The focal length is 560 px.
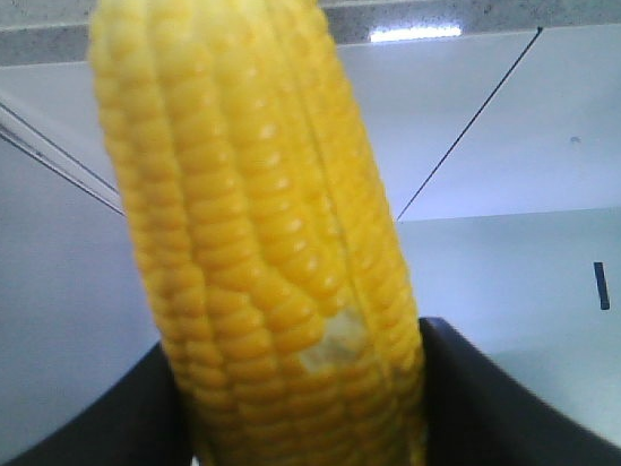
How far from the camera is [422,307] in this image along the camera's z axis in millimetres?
1155

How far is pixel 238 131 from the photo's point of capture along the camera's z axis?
0.080 m

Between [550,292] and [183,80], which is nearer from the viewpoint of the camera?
[183,80]

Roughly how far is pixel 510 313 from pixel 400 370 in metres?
1.076

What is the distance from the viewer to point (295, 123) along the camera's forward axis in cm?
8.3

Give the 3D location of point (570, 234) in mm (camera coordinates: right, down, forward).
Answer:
(514, 3, 1115)

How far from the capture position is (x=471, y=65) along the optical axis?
1.365 feet

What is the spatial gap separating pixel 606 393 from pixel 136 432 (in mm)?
1189

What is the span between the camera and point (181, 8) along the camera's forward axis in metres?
0.078

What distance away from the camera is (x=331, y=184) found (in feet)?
0.282

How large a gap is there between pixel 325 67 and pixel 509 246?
3.589 feet

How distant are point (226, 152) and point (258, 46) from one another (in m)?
0.016

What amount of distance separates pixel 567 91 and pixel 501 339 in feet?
2.305

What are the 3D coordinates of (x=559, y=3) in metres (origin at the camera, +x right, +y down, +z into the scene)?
(0.146, -0.135, 0.329)

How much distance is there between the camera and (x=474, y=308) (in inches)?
43.14

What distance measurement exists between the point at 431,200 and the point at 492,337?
0.358 metres

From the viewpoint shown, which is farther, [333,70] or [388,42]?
[388,42]

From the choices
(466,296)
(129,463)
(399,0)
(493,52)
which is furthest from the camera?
(466,296)

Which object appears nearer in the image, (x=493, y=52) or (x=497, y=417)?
(x=497, y=417)

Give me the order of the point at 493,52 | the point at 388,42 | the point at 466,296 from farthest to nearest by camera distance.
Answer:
the point at 466,296
the point at 493,52
the point at 388,42

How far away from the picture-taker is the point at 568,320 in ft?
3.602

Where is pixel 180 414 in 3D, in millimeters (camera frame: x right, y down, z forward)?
(-19, 27, 84)

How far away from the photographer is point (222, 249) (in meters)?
0.082
